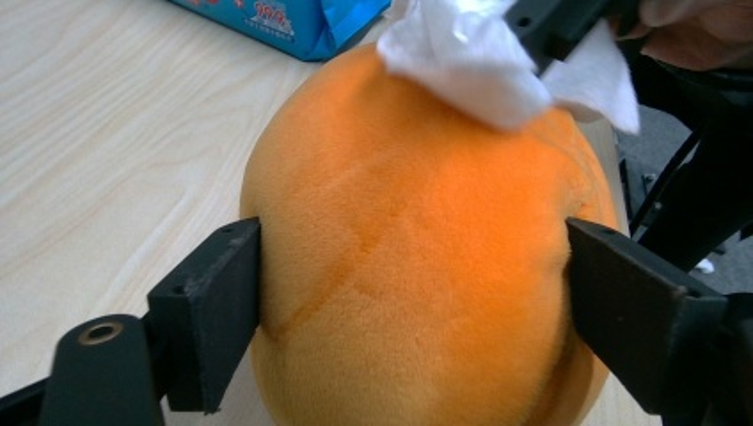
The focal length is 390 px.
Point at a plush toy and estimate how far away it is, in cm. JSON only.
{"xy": [411, 201], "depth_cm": 7.6}
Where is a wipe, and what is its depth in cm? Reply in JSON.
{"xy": [448, 45], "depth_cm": 7.9}
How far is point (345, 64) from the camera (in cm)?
9.4
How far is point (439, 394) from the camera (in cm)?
6.9
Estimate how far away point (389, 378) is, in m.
0.069
